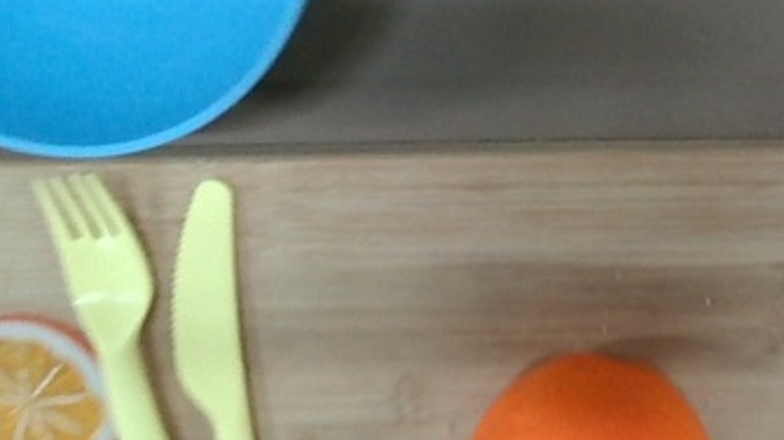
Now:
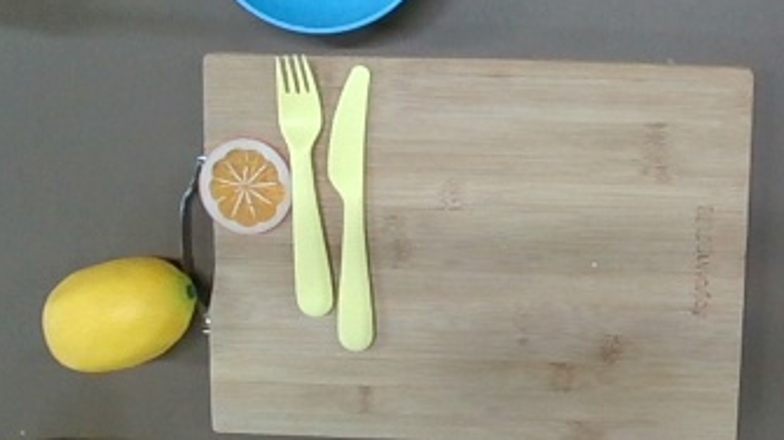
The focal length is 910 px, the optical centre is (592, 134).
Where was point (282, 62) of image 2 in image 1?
[52, 190]
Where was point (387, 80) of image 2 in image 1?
[267, 204]
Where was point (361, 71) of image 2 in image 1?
[215, 189]
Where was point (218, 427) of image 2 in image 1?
out of view
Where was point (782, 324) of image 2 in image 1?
out of view
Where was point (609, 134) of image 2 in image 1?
[705, 284]
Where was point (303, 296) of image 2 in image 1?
out of view
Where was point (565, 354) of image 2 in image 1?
out of view
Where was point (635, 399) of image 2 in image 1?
out of view
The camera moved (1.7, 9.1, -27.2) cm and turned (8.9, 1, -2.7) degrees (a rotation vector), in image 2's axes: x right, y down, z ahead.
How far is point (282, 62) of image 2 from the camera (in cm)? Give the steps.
Same point in image 1: (52, 190)
Lens distortion: small
Without the rotation = (52, 190) rotated by (-8.9, -1, 2.7) degrees = (14, 309)
Shift in x = 14 − 282 = -268 px
Pixels from centre = 14 − 592 = -578 px
Depth = (focal length × move right − pixels from centre × move ahead) / shift = (910 × 1.7 − (-578) × (-27.2)) / (-268) = (1547 − 15721.6) / (-268) = -14174.6 / (-268) = 52.9 cm
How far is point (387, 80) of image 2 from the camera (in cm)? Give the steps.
Same point in image 1: (267, 204)
Lens distortion: small
Without the rotation = (267, 204) rotated by (-8.9, -1, 2.7) degrees = (235, 334)
Shift in y = 334 − 80 = 254 px
Pixels from centre = 334 − 134 = 200 px
Depth = (focal length × move down − pixels from centre × move ahead) / shift = (910 × 9.1 − 200 × (-27.2)) / 254 = (8281 − (-5440)) / 254 = 13721 / 254 = 54.0 cm
